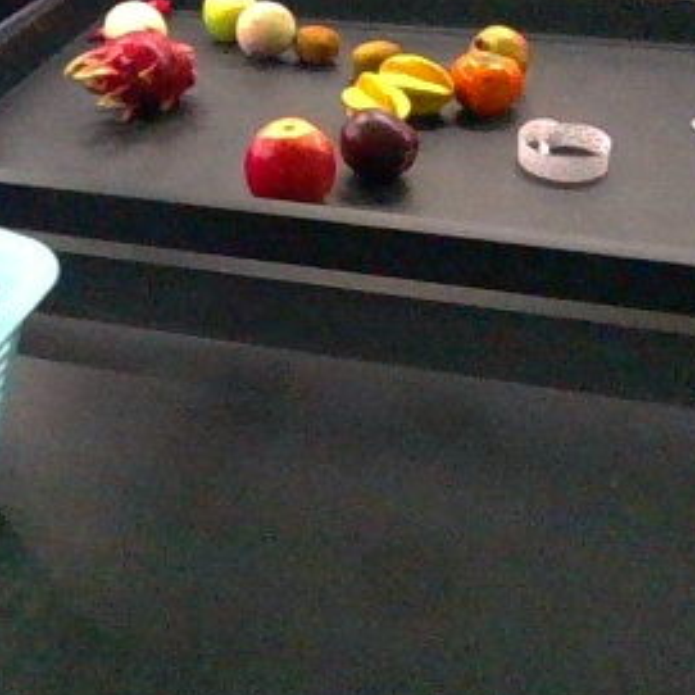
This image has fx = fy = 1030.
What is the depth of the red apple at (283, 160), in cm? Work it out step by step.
True span ≈ 9.2 cm
Edges: (244, 160), (334, 160)
Span in pixels = 334 - 244 = 90 px
Depth = focal length * true span / span in pixels = 1030 * 9.2 / 90 = 105.3 cm
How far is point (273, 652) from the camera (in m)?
0.595
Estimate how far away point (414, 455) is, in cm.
73.5
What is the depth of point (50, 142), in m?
1.188
